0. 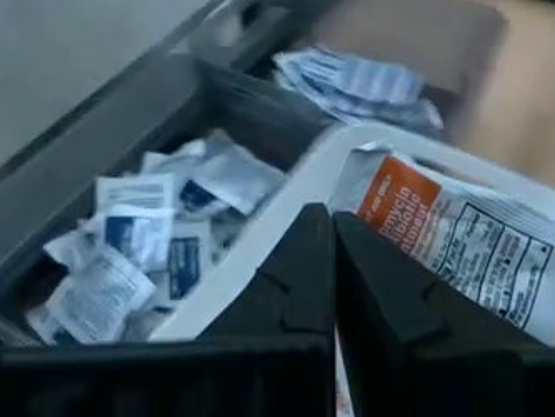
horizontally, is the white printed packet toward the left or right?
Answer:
Left
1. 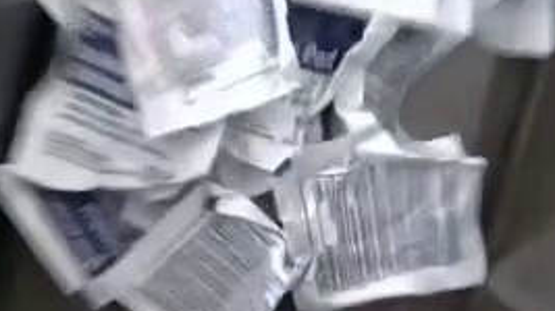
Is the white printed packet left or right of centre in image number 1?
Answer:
Right
